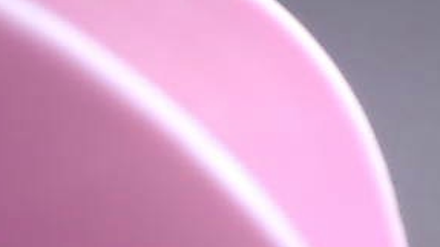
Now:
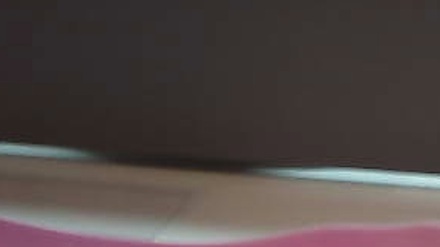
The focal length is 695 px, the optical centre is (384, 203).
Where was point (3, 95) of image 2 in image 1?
out of view
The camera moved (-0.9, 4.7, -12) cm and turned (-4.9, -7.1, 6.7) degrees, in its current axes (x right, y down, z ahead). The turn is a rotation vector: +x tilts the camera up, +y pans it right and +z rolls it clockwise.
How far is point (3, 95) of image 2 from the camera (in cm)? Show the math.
Match in image 1: out of view, so can't triangulate
Depth ≈ 74.9 cm
